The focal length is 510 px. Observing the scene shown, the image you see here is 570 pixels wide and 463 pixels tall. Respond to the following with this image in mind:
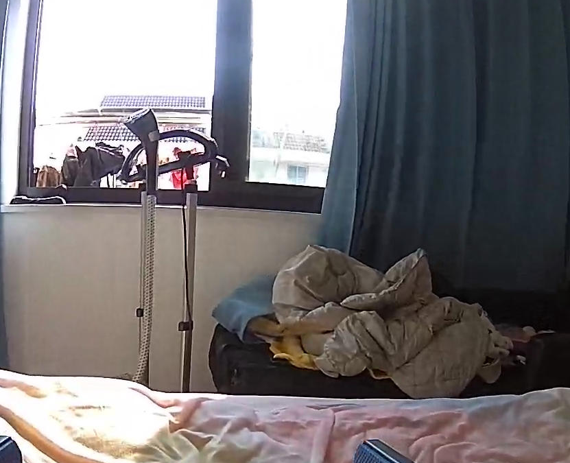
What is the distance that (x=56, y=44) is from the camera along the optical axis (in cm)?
189.3

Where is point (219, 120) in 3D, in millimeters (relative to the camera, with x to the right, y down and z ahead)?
(-240, -435, 1966)

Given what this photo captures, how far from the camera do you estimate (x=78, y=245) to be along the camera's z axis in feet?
5.750

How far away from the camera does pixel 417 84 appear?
73.77 inches

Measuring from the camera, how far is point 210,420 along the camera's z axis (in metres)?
0.604

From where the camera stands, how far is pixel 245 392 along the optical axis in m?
1.333

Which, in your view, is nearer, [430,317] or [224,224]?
[430,317]

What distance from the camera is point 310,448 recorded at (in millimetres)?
588

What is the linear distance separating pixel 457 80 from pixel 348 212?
0.715 metres

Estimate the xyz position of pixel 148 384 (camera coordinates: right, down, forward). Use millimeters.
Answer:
(-457, 514, 1641)

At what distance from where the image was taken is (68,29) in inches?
74.68

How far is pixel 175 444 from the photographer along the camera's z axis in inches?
21.72

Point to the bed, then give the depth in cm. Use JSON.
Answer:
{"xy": [124, 451], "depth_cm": 49.9}

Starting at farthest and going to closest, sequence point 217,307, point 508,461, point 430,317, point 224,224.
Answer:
point 224,224 → point 217,307 → point 430,317 → point 508,461

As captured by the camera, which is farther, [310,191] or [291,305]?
[310,191]

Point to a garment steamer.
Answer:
[151,245]

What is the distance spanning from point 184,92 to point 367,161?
76.9 cm

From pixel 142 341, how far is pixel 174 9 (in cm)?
133.4

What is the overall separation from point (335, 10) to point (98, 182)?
1218 mm
